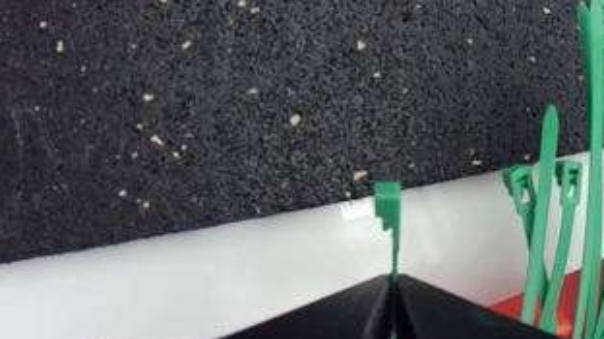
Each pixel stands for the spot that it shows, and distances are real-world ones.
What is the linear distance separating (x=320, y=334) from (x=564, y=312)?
12.4cm

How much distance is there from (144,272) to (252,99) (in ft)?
0.32

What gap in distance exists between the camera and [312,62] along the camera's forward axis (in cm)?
19.9

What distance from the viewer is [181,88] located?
0.20 metres

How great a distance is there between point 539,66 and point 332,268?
0.15 metres

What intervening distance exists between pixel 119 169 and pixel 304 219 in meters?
0.09

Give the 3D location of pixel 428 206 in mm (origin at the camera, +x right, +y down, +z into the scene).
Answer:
(61, 18, 208)

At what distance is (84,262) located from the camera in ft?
0.66

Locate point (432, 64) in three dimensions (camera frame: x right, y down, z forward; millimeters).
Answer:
(62, -51, 201)

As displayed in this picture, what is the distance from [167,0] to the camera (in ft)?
0.66

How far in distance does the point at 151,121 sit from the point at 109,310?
9.5 cm

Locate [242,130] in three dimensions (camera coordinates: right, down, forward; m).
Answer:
(-0.027, -0.017, 0.196)

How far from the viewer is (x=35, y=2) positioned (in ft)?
0.65

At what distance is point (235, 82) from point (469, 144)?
11.4 cm

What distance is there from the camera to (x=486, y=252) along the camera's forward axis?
0.21 metres

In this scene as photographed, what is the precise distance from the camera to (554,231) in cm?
21.0

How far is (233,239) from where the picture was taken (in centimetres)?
20.4

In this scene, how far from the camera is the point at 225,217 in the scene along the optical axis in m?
0.19
